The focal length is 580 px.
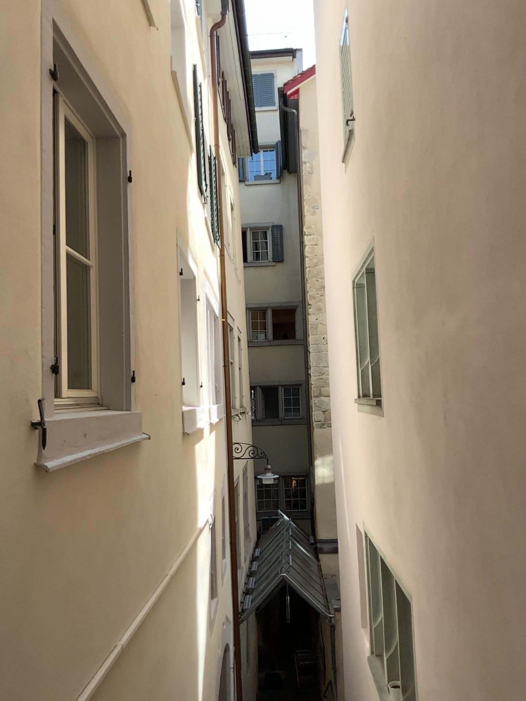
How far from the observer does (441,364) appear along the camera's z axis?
2945mm

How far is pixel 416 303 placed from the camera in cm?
337

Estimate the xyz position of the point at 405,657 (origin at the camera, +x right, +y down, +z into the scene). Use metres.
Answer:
(0.95, 2.08, 3.94)

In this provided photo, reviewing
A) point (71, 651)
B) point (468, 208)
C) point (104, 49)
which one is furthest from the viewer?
point (104, 49)

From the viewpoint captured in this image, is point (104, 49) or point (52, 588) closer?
point (52, 588)

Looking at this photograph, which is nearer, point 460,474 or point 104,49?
point 460,474

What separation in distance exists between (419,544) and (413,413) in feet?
2.56

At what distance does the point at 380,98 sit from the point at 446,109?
161 centimetres

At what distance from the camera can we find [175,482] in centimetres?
397

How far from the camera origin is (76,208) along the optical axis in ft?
9.52

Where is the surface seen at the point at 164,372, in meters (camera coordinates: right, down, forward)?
(-0.64, 0.15, 3.74)

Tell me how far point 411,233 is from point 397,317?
2.34 feet

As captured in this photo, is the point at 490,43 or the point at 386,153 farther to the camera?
the point at 386,153

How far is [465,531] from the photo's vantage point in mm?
2607

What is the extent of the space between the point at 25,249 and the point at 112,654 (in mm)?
1885

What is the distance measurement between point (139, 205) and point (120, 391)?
116 centimetres

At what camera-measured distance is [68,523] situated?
7.18 ft

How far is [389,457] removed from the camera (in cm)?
446

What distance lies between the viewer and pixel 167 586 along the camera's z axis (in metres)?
3.68

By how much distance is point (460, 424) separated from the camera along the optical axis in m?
2.66

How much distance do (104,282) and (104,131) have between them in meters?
0.80

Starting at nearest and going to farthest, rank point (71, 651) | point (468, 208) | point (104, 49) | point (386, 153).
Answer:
point (71, 651), point (468, 208), point (104, 49), point (386, 153)

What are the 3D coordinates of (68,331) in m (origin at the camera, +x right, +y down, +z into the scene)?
(-0.91, -0.08, 2.71)
